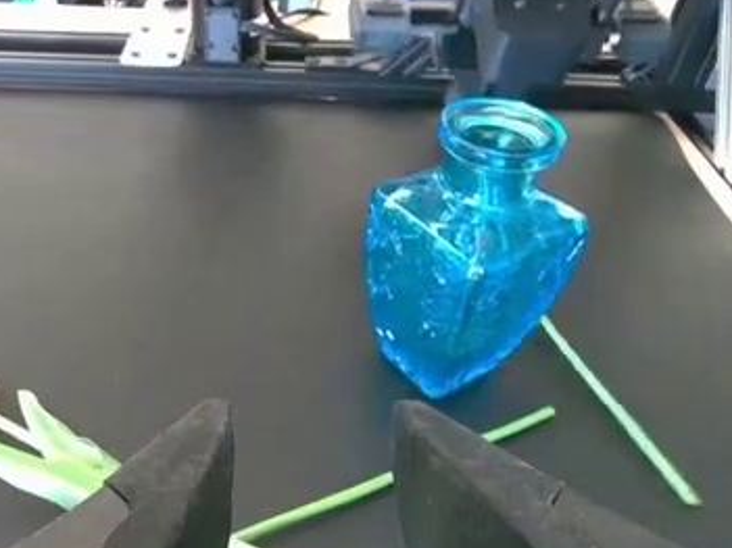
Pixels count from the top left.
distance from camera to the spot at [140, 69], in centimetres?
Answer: about 52.9 cm
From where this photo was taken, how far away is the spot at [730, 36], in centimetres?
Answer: about 53.8 cm
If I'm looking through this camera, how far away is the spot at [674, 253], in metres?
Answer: about 0.440 m
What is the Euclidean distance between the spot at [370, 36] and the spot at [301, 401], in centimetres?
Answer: about 22.6 cm
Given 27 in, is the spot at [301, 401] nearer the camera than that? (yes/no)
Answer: yes
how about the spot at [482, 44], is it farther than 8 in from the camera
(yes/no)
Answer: yes
